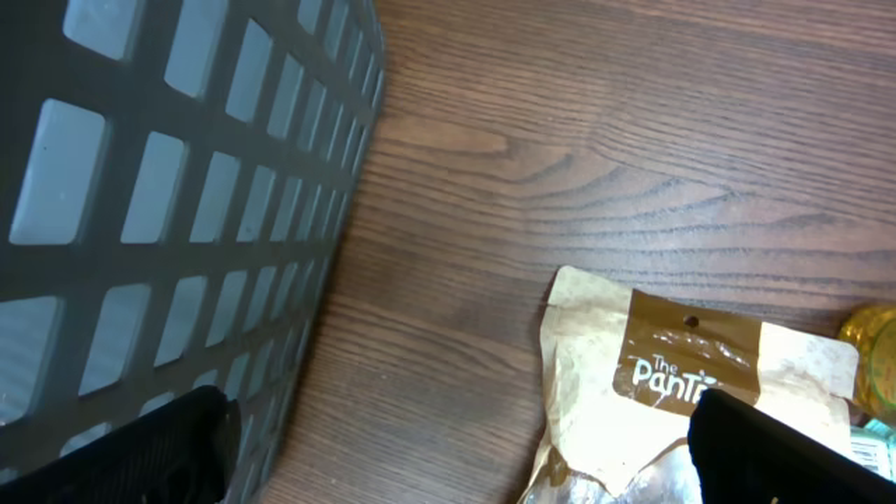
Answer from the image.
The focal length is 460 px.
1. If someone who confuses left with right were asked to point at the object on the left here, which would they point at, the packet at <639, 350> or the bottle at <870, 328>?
the bottle
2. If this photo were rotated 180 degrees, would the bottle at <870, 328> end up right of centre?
no
